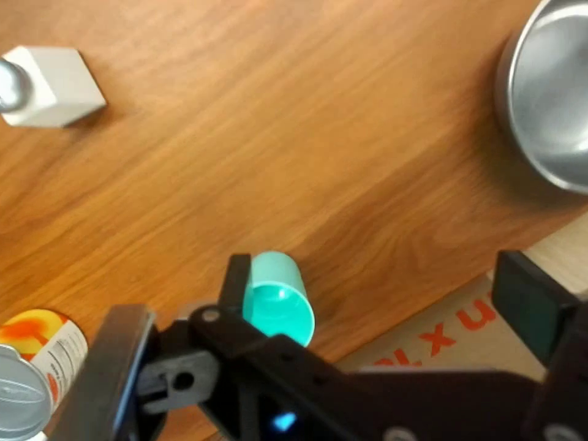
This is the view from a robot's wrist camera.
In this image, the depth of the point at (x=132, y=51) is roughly 0.273 meters.
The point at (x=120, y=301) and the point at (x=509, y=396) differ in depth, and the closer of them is the point at (x=509, y=396).
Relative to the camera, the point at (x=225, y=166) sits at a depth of 0.290 meters.
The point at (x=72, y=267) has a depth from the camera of 0.308 meters.
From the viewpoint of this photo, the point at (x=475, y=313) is 0.320 meters away.
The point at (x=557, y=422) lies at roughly 0.072 meters from the camera.
